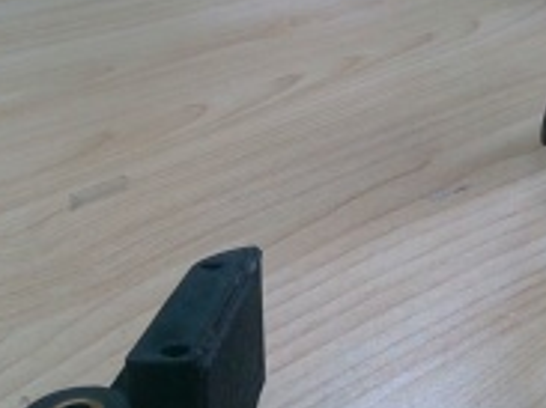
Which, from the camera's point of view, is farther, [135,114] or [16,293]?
[135,114]

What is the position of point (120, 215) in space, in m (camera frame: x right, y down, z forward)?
(-0.051, 0.005, 0.232)

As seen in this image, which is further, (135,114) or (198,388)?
(135,114)

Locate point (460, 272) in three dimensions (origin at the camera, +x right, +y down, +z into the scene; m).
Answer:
(0.058, 0.021, 0.194)

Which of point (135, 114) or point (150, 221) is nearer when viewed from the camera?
point (150, 221)

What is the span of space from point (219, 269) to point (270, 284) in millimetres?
104

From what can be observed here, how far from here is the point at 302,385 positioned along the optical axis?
0.540 feet

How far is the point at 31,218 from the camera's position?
23.4 cm

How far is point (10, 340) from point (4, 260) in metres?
0.037

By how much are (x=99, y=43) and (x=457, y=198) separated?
0.219 meters

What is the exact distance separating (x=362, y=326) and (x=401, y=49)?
19.5 cm

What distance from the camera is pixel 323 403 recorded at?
159 millimetres

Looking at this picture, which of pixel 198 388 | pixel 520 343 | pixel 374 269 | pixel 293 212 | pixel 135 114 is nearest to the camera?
pixel 198 388

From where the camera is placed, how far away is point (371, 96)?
293mm

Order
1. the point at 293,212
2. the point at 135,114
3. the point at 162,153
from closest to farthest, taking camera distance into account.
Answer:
1. the point at 293,212
2. the point at 162,153
3. the point at 135,114

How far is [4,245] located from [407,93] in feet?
0.576

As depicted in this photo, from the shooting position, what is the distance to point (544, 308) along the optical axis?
0.179 m

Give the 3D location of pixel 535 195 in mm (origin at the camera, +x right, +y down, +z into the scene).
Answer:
(94, -3, 224)

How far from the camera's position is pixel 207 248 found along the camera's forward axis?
214mm

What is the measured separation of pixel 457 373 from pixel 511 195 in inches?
3.40

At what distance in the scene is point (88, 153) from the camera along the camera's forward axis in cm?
26.8

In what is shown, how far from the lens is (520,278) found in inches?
7.49

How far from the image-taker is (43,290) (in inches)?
8.00
